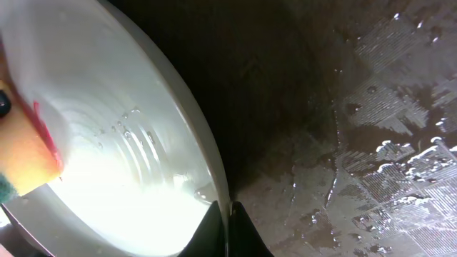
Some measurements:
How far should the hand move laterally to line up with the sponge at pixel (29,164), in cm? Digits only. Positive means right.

-12.4

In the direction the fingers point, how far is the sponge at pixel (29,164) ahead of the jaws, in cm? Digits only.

4.8

